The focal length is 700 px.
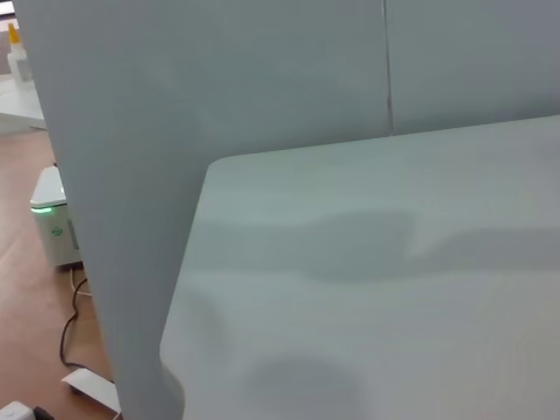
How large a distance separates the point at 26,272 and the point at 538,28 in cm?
178.4

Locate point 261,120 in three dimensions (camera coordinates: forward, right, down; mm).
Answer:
(823, -21, -105)

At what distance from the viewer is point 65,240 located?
6.794ft

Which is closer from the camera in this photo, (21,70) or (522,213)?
(522,213)

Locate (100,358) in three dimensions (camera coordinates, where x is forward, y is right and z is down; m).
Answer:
(1.734, -0.440, 0.364)

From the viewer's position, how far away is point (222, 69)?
2.599 ft

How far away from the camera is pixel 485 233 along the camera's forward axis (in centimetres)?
58.2

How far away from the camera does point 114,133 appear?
823 millimetres

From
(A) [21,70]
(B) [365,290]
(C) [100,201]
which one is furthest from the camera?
(A) [21,70]

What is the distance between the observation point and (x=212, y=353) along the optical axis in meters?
0.467

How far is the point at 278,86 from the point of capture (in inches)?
31.67

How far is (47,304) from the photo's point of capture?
199.0 cm

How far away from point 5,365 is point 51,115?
1133mm

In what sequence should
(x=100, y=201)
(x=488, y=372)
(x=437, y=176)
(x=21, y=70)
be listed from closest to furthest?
1. (x=488, y=372)
2. (x=437, y=176)
3. (x=100, y=201)
4. (x=21, y=70)

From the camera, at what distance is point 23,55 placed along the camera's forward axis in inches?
50.92

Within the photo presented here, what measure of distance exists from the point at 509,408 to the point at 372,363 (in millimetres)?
83

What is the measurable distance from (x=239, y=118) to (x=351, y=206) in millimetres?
229

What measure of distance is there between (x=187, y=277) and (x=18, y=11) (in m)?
0.390

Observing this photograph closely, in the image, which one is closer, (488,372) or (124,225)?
(488,372)

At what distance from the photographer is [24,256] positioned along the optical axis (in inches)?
89.20

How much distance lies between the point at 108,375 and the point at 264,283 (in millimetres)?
1250

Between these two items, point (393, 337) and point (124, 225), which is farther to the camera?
point (124, 225)

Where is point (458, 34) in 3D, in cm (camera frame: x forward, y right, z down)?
(79.2, 19.9, -19.7)
